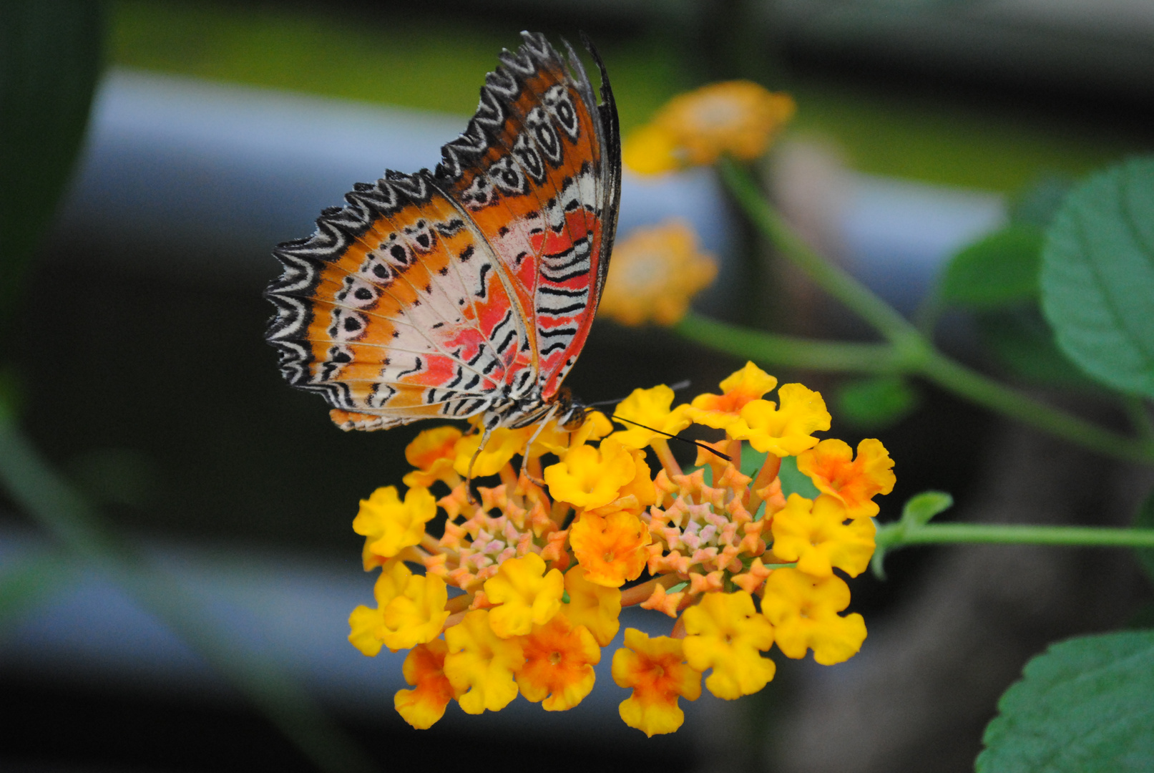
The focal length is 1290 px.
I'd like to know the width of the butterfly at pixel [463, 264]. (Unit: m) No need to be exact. Close to 0.05 m.
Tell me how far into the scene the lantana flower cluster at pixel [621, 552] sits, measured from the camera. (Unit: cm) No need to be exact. It's about 12 cm away.
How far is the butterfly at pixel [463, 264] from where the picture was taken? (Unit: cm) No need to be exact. Maybe 15 cm.
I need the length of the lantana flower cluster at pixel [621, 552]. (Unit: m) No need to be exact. 0.05 m.
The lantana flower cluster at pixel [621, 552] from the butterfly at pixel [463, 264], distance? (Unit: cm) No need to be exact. ~4 cm
